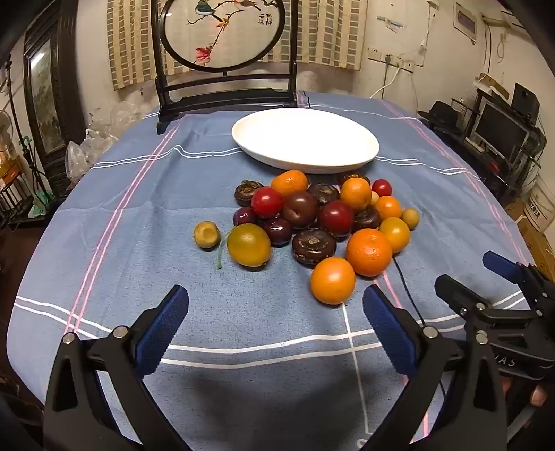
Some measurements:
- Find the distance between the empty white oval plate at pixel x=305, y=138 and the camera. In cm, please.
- 37.7 cm
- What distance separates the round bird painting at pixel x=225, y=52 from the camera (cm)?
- 37.6 cm
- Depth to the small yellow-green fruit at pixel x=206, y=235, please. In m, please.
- 0.201 m
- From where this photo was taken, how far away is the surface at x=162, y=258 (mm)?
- 197 mm
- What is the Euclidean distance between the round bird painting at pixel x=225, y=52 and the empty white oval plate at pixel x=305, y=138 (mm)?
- 311 mm
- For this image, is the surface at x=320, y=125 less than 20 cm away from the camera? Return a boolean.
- False
